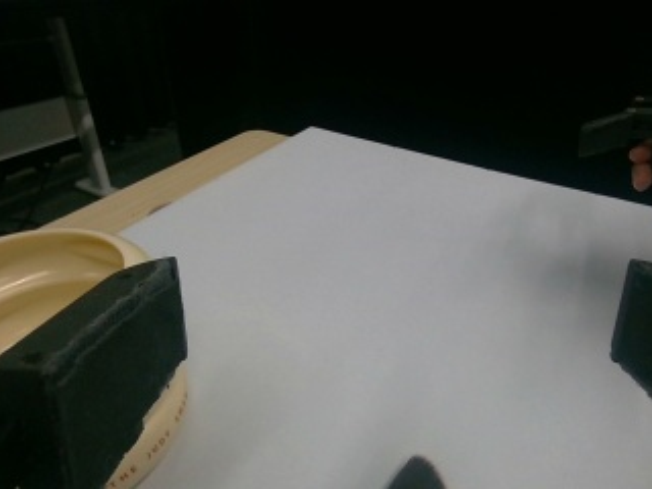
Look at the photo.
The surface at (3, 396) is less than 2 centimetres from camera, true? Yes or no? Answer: no
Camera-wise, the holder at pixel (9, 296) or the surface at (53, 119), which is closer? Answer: the holder at pixel (9, 296)
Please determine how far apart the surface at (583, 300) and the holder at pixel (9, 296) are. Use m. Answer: 0.377 metres
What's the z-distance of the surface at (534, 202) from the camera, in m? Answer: 0.466 metres
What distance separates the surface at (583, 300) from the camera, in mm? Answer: 338 millimetres
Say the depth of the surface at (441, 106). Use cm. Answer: 78.8 centimetres
